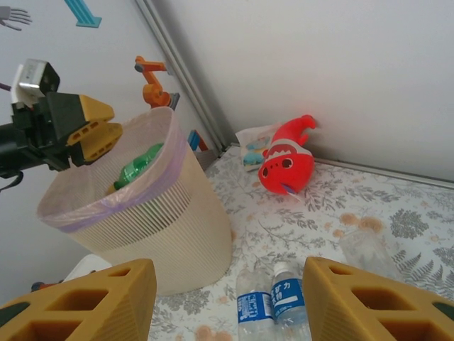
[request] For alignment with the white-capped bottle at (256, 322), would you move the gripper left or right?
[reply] Right, that's it.
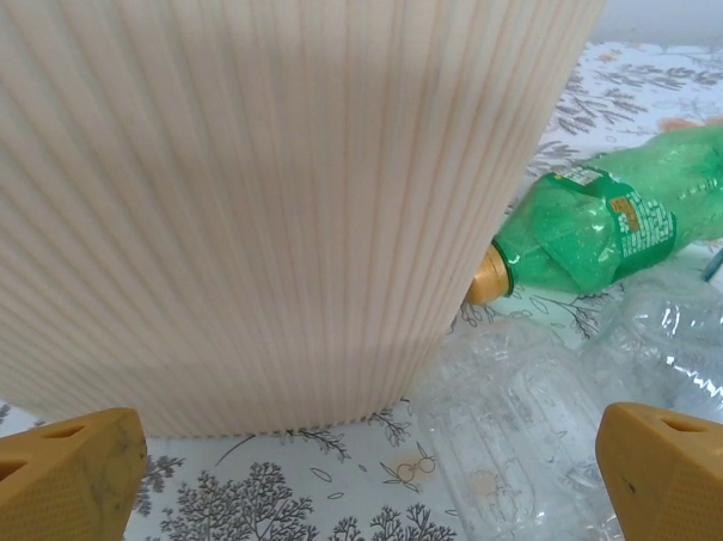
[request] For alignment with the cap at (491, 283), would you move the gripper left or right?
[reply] Right, that's it.
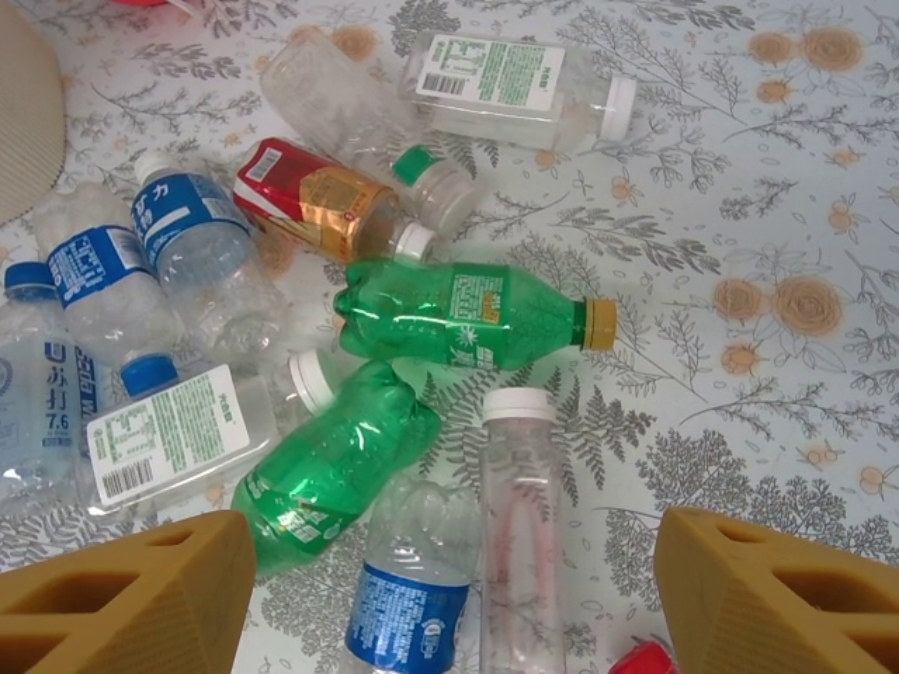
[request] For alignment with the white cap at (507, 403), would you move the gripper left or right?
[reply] Right, that's it.
